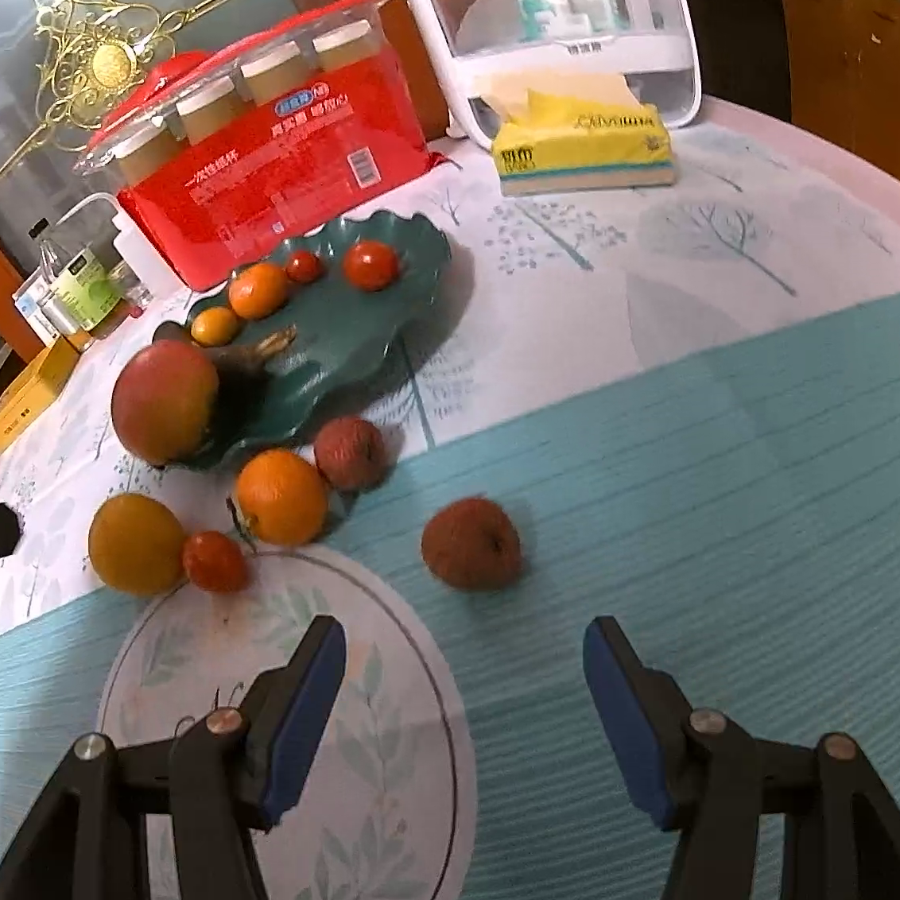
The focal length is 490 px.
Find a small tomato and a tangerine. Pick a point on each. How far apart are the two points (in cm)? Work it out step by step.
Small tomato: at (214, 561), depth: about 18.6 cm
Tangerine: at (281, 498), depth: about 17.8 cm
Offset across the image: about 4.5 cm
Depth offset = 18.6 - 17.8 = 0.8 cm
Total distance = sqrt(offset across the image^2 + depth offset^2) = sqrt(4.5^2 + 0.8^2) = 4.6 cm
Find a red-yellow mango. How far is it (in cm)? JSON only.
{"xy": [164, 405], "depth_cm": 20.3}
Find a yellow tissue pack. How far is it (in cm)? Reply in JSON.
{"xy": [582, 150], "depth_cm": 28.0}
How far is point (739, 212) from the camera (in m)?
0.250
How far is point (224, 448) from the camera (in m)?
0.232
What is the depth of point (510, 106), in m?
0.286
